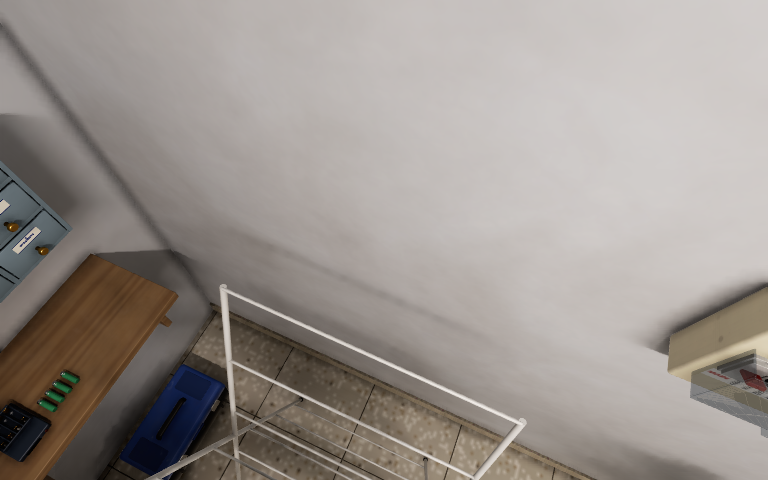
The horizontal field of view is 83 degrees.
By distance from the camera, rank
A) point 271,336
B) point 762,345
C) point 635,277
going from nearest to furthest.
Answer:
point 762,345 < point 635,277 < point 271,336

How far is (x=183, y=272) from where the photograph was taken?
1785mm

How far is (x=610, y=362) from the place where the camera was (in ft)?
3.117

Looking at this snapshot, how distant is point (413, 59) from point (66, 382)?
3.838 feet

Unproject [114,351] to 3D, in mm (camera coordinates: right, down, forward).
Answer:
(-711, 294, 1149)

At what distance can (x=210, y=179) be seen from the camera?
3.388ft

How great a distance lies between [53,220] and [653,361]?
1.280 meters

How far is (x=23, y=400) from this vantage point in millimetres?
1077

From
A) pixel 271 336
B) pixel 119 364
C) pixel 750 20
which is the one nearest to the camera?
pixel 750 20

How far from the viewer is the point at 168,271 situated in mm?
1686

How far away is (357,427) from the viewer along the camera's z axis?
1.920 m

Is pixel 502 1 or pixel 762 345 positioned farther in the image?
pixel 762 345

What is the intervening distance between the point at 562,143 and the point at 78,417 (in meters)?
1.232

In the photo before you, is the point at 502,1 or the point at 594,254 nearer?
the point at 502,1

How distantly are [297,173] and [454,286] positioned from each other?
1.361 feet

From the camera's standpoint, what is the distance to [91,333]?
46.04 inches

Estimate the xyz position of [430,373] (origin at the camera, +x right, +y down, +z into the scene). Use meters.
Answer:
(0.167, 0.479, 1.562)

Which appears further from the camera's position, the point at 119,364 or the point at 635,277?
the point at 119,364

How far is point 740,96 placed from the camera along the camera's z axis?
0.419 meters

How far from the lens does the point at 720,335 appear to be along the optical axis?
2.111 ft

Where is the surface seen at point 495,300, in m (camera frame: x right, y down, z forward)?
(0.240, 0.130, 0.938)

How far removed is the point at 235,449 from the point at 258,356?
0.762m

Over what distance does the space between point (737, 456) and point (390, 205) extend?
107.4 centimetres
